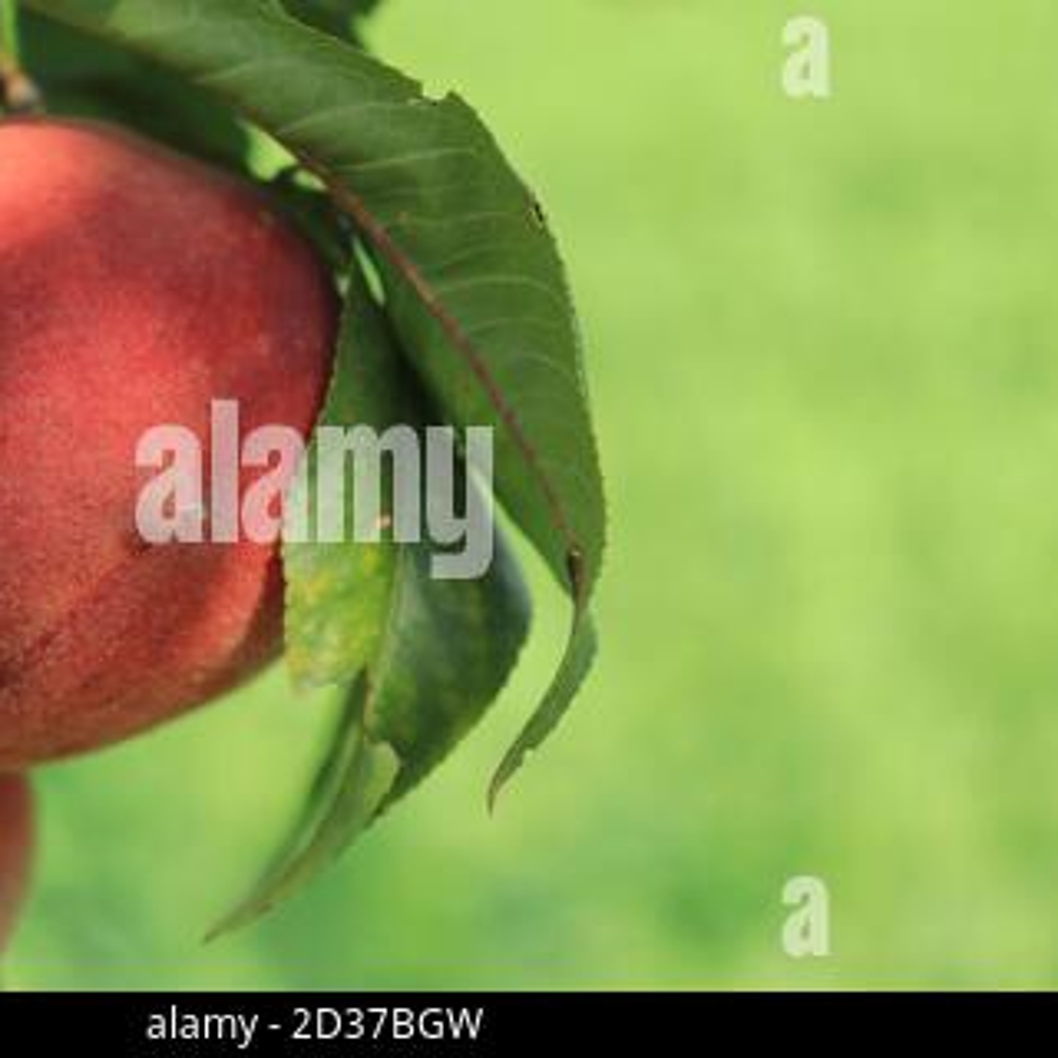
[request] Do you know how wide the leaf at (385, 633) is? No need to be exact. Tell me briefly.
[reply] Probably around 1 inch.
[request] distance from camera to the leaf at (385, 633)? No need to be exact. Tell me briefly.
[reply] 21 inches, roughly.
